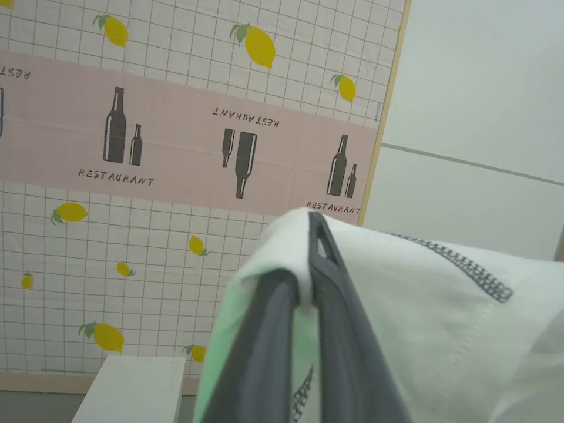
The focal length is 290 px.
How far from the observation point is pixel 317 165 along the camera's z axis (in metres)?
0.818

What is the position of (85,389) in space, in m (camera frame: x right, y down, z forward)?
(-0.578, 0.525, 0.851)

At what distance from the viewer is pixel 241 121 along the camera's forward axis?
2.452ft

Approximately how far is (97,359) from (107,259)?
0.317 meters

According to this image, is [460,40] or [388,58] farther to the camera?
[460,40]

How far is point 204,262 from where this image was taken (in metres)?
0.825

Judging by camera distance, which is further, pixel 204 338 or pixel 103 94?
pixel 204 338

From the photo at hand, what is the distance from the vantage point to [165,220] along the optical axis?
77.7cm

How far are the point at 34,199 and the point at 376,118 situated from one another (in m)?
0.923

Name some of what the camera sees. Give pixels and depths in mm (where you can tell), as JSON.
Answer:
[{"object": "rigid white box", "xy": [133, 388], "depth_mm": 751}, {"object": "lemon-and-bottle patterned wall", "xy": [95, 146], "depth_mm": 699}, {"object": "shirt", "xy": [446, 305]}]

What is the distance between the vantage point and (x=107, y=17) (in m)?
0.633

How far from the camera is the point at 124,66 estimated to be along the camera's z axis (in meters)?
0.666

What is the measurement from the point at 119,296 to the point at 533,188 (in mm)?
1654

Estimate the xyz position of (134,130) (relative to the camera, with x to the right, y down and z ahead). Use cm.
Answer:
(-36.2, -20.1, 70.6)

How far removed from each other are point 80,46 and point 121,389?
83.8cm

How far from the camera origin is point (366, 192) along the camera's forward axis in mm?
865

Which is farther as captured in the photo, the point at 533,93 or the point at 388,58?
the point at 533,93

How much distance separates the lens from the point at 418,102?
101.1 centimetres
